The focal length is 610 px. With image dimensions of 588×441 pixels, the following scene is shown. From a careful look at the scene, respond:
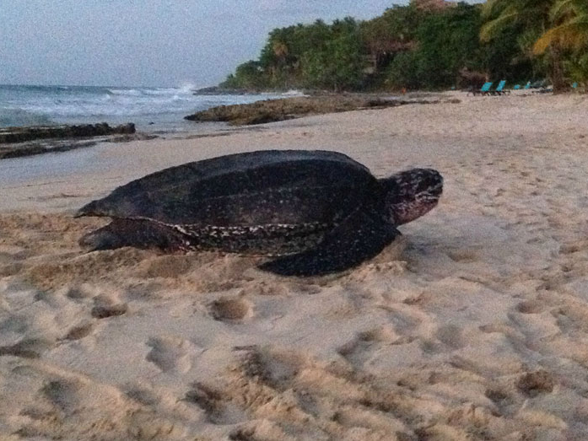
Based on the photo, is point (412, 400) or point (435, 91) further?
point (435, 91)

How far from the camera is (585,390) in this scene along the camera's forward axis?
1686 millimetres

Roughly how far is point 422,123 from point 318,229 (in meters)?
10.3

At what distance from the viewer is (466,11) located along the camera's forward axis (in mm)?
47178

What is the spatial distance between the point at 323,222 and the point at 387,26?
2394 inches

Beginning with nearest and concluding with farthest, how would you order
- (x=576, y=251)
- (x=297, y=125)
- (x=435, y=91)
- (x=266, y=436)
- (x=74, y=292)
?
(x=266, y=436) < (x=74, y=292) < (x=576, y=251) < (x=297, y=125) < (x=435, y=91)

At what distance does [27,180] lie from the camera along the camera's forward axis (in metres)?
6.26

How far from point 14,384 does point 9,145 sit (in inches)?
342

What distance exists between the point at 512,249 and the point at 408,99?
28423 millimetres

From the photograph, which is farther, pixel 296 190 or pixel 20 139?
pixel 20 139

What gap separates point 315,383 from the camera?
1.76m

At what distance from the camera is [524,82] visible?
40364 mm

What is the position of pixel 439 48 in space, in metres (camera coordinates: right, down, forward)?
(11.08, -13.14, 46.30)

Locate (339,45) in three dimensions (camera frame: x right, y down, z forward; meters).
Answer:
(4.51, -17.30, 60.06)

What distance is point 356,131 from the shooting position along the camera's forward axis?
36.4 feet

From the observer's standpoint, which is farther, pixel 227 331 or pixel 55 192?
pixel 55 192

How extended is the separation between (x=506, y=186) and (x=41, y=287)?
3691mm

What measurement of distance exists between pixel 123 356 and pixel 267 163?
1.24 metres

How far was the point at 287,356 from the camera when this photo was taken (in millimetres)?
1925

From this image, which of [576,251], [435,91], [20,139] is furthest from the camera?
[435,91]

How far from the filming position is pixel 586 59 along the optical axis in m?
16.8

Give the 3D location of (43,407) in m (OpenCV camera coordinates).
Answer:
(-0.66, 0.49, 1.59)

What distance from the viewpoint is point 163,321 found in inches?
86.6
